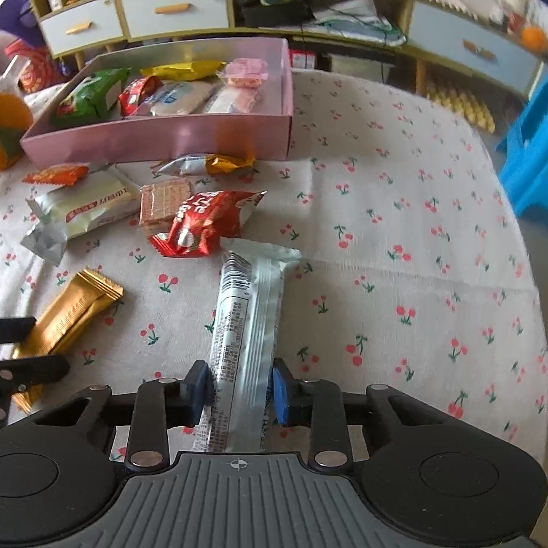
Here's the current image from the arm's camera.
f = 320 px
In this photo, which way should my eyes move to go from the red packet at (x=205, y=226) to the cream packet at (x=92, y=209), left or right?
left
If arms enter from the left and right edges of the photo and the nearer arm always does the grasp, should the right arm take the orange sachet at (x=56, y=174)?
no
A rangefinder aimed at the silver bar at (x=248, y=325) accidentally measured the cream packet at (x=92, y=209) instead. Is the resulting reading for the silver bar at (x=248, y=325) too high or too low?
too high
Someone told to hand over the left one of the silver bar at (x=248, y=325) and the orange sachet at (x=56, y=174), as seen in this photo, gives the silver bar at (x=248, y=325). Was that wrong?
yes
